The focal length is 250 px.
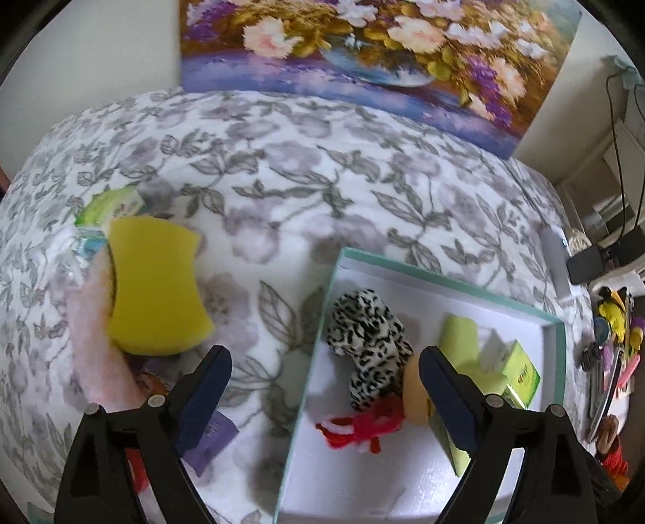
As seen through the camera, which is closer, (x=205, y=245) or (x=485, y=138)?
(x=205, y=245)

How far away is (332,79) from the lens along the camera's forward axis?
0.31m

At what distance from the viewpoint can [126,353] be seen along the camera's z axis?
11.7 cm

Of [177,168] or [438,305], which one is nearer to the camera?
[438,305]

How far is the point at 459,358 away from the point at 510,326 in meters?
0.09

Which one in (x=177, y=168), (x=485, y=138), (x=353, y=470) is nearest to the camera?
(x=353, y=470)

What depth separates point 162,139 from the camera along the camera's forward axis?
0.26 meters

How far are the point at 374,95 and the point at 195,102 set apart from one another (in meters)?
0.28

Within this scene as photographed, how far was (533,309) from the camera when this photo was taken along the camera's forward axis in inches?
7.81

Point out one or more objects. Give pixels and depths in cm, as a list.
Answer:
- tabletop (283, 170): 25.2 cm

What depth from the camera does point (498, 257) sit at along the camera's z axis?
25.2cm

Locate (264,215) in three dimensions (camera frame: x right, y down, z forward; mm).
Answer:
(-53, -43, 228)

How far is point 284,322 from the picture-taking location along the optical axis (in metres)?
0.19

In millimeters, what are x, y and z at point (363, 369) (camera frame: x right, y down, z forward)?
(26, 68, 148)

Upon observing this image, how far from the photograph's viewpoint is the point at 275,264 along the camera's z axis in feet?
0.69

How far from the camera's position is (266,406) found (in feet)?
0.53

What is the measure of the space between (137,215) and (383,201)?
9.23 inches

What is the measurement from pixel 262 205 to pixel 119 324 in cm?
16.5
